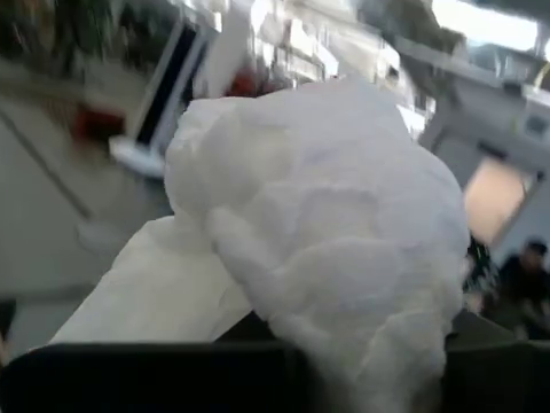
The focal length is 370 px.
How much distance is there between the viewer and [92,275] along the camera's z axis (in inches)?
89.73

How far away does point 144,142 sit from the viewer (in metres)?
2.59

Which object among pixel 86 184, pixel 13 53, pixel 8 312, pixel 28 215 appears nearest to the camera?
pixel 8 312

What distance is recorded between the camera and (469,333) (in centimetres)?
5.9

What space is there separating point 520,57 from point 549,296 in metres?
2.39

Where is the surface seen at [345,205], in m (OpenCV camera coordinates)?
(0.014, 0.000, 0.075)

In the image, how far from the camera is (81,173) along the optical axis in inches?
135.73

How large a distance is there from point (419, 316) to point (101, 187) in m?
3.64

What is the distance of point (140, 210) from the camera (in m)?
3.32

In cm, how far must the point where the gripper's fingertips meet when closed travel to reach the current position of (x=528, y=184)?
443.3

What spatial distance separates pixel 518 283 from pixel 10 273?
3.82 metres

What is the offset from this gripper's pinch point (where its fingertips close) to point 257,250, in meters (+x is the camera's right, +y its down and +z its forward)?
(-0.022, -0.009, -0.031)

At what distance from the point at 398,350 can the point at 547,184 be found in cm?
445.6

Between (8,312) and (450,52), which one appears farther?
(450,52)

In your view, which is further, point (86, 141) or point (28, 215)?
point (86, 141)

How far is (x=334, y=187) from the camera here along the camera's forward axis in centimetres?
7.7

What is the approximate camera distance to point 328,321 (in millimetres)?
65

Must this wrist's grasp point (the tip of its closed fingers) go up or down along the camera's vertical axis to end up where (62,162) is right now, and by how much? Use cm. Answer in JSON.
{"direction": "up", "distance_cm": 41.2}

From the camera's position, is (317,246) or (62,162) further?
(62,162)

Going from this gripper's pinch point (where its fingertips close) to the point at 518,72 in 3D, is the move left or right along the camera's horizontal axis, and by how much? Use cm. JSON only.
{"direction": "right", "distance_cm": 250.6}

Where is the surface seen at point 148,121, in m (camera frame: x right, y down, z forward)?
(-0.836, -0.567, 2.546)

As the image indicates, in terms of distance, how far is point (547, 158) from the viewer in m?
3.58

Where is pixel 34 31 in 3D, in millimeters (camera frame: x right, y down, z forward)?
(-3021, -2207, 4910)

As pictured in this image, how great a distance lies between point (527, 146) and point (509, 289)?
1528mm

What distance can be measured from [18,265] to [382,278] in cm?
246.6

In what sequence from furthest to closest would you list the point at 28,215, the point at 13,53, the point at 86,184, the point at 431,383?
1. the point at 13,53
2. the point at 86,184
3. the point at 28,215
4. the point at 431,383

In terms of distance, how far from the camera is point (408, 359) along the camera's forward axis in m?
0.06
